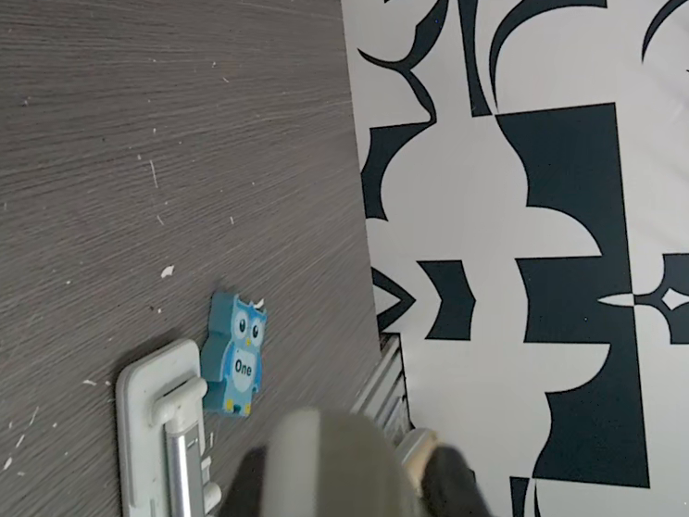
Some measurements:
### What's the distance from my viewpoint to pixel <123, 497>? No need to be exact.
36 cm

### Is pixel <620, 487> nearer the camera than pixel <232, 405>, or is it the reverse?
pixel <232, 405>

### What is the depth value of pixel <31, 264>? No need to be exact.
30 cm

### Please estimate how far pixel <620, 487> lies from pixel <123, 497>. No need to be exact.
64 cm

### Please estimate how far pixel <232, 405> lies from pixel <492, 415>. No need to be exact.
48 cm

